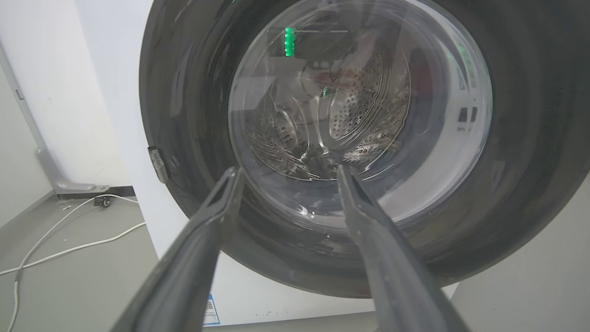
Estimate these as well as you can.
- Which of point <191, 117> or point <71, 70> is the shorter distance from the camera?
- point <191, 117>
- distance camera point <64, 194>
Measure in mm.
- 964mm
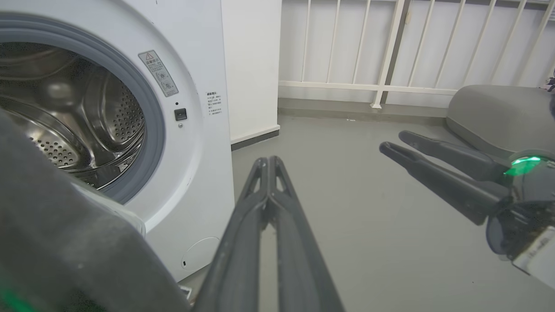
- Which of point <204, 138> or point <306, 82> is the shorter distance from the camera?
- point <204, 138>
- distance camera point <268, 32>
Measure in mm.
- 1106mm
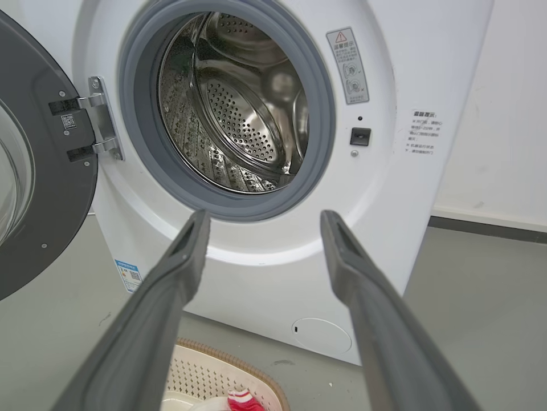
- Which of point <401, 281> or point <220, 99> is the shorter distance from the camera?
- point <401, 281>
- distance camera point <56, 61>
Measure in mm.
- 412mm
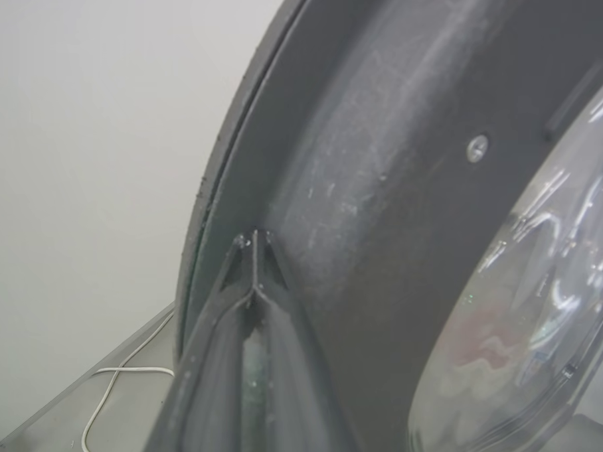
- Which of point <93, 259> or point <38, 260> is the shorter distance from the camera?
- point <38, 260>
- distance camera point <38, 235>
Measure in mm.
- 538mm
